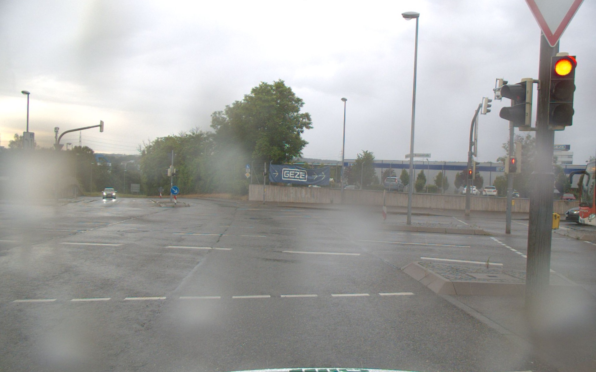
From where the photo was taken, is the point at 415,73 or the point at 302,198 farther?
the point at 302,198

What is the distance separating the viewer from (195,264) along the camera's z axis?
9.57m

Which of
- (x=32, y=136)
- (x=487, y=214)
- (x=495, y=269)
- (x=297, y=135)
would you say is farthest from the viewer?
(x=297, y=135)

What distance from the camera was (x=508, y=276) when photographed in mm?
8001

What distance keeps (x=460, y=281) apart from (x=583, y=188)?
18.2 metres

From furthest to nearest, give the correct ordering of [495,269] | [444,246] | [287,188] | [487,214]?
[287,188] → [487,214] → [444,246] → [495,269]

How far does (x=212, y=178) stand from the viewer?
7014 cm

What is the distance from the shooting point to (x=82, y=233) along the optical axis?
16.5 metres

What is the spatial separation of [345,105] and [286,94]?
432 inches

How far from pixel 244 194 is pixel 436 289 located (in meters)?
46.6

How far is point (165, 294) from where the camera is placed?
274 inches

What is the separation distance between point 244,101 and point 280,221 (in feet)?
98.4

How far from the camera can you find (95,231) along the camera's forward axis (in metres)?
16.4

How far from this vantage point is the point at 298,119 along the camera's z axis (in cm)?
5000

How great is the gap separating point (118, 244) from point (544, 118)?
35.1 ft

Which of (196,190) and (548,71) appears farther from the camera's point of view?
(196,190)

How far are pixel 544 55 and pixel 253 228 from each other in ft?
42.0

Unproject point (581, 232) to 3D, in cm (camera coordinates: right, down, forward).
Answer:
(1001, 172, 1801)

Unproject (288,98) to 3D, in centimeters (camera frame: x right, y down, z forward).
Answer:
(-139, -805, 4979)

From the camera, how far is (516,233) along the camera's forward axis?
1813 centimetres

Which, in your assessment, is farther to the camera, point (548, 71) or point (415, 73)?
point (415, 73)

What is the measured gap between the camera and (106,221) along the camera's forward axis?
2115cm

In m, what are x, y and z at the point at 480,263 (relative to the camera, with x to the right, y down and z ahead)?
(3.70, 1.61, 10.45)
